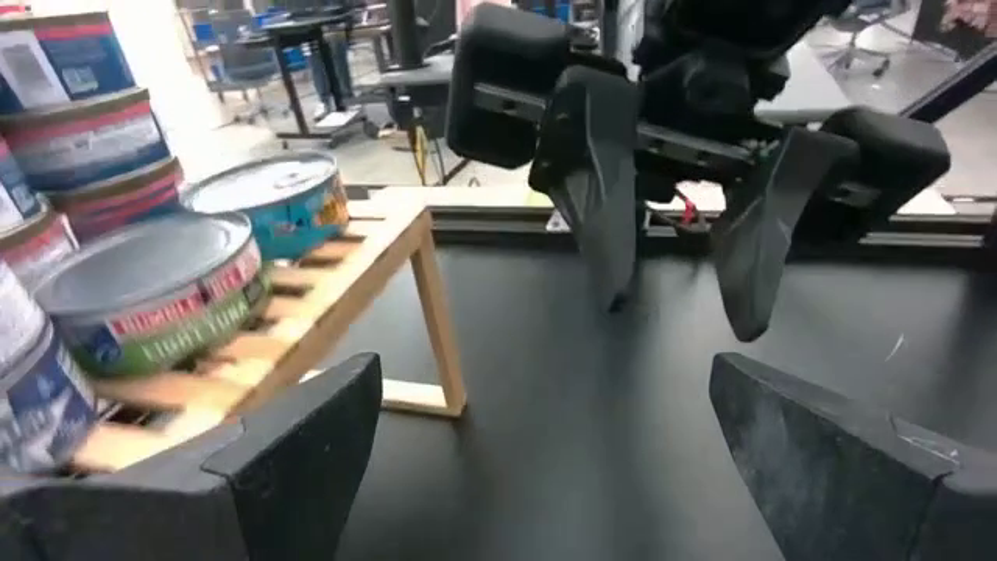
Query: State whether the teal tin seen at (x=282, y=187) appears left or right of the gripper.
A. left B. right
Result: A.
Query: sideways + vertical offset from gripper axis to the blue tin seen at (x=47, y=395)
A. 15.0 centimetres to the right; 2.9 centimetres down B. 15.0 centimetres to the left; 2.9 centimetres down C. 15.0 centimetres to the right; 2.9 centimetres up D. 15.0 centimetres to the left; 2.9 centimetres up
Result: B.
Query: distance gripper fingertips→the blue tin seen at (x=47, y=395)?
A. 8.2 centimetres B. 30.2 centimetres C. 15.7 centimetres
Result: C.
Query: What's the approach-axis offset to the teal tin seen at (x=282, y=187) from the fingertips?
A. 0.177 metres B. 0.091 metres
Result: A.
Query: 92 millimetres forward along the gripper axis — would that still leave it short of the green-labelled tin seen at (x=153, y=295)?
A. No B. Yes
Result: A.
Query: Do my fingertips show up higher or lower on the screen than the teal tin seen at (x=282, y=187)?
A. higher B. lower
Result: B.
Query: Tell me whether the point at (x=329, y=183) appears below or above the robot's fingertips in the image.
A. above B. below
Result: A.
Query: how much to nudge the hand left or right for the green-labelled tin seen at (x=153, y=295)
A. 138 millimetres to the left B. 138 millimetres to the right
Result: A.
